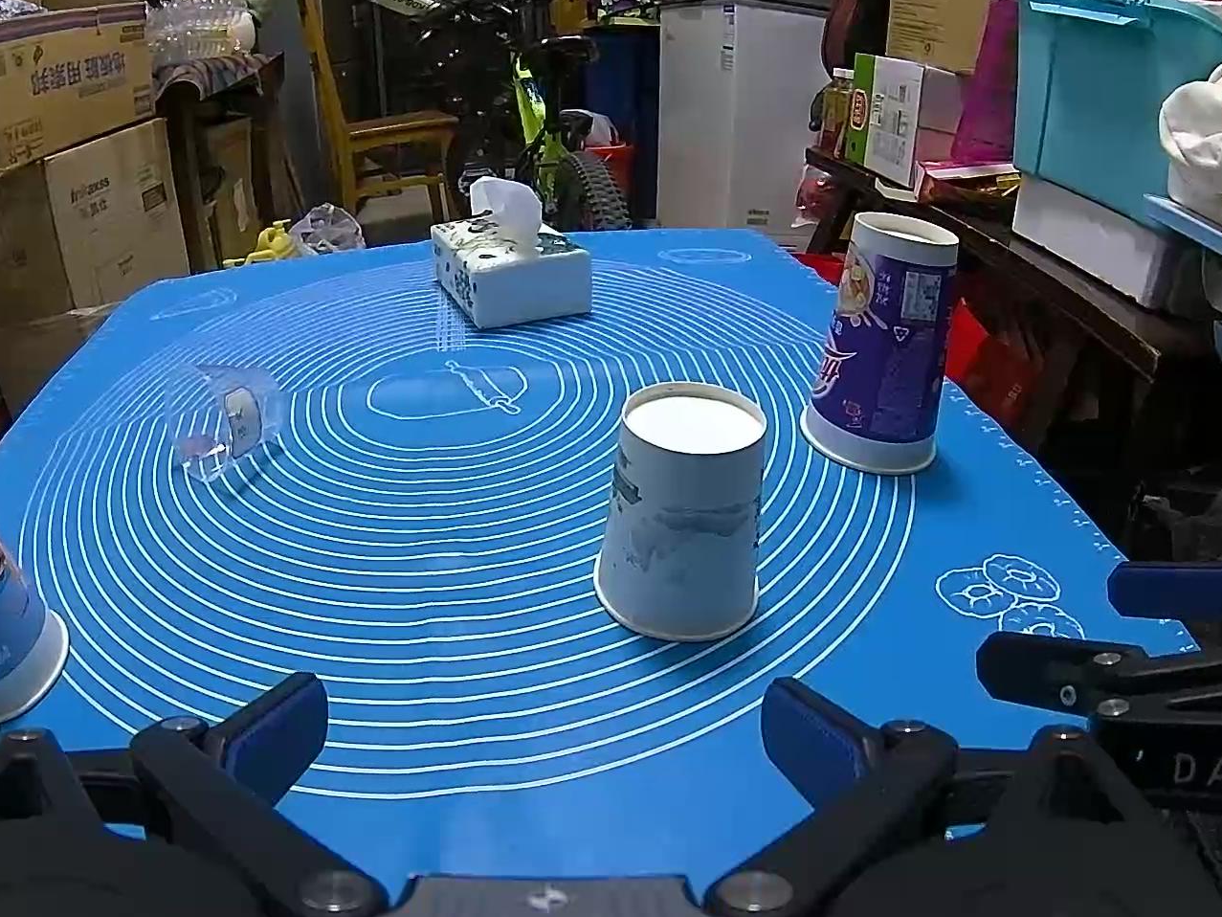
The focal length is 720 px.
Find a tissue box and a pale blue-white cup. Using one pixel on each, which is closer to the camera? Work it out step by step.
Tissue box: at (512, 271), depth ≈ 47.8 cm
Pale blue-white cup: at (682, 515), depth ≈ 23.6 cm
Depths: 23.6 < 47.8
Closer to the camera: pale blue-white cup
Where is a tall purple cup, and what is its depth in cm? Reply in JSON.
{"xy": [883, 357], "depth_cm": 31.9}
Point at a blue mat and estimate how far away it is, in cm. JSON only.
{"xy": [453, 558], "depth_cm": 30.5}
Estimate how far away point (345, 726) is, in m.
0.234
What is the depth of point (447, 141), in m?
1.993
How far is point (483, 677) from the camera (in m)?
0.252
